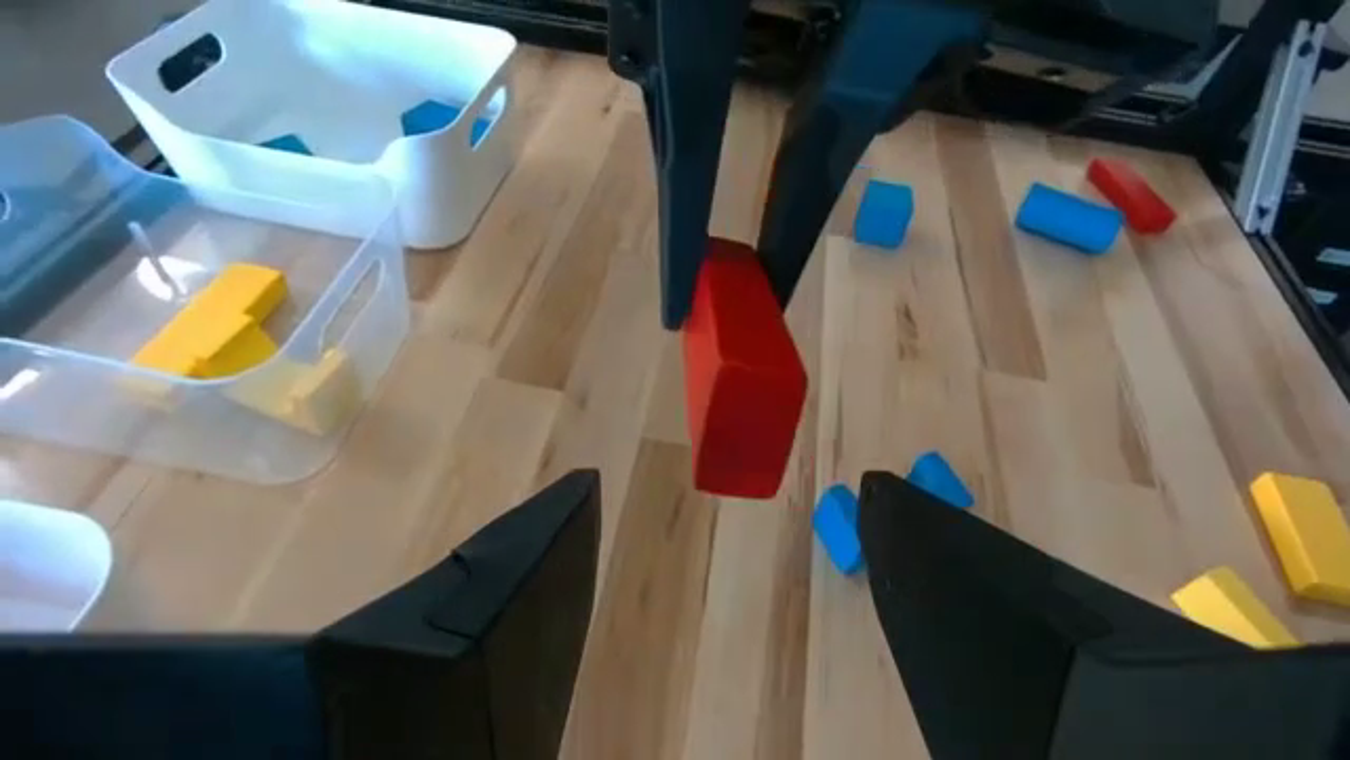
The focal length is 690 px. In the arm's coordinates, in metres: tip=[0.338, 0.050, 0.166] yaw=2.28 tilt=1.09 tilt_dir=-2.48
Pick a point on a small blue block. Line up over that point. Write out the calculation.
Small blue block: at (836, 509)
Going straight down, the gripper lands: below the image
Error right in the image ~ 0.070 m
Error up in the image ~ 0.100 m
Image right, in the arm's axes = (cos(yaw), sin(yaw)) = (cos(2.28), sin(2.28)) = (-0.651, 0.759)
Image up, in the arm's axes = (-sin(yaw), cos(yaw)) = (-0.759, -0.651)
Move = error right * image right + error up * image up = 0.070 * (-0.651, 0.759) + 0.100 * (-0.759, -0.651) = (-0.121, -0.012) m
Target = tip + move = (0.338, 0.050) + (-0.121, -0.012) = (0.217, 0.038) m
Length of the move = sqrt((-0.121)**2 + (-0.012)**2) = 0.122 m
Lined up already (within 0.02 m)? 0.122 >= 0.02, so no
